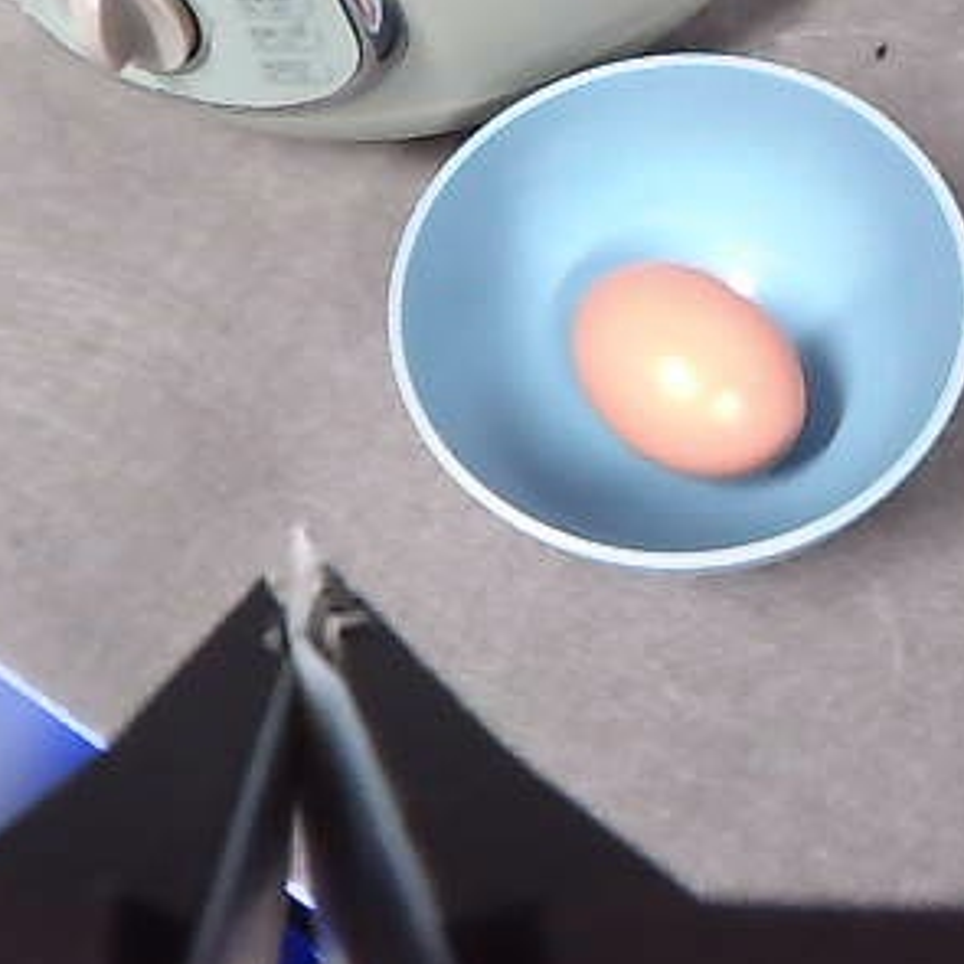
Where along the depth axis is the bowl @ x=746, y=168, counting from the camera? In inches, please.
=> Approximately 13.8 in.
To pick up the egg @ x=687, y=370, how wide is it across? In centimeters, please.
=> Just about 5.6 cm.
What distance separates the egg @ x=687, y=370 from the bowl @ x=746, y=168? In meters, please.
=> About 0.059 m apart.
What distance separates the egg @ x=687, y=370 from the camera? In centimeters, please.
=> Estimated at 32.1 cm.
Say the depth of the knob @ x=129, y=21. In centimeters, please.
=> The depth is 34.7 cm.
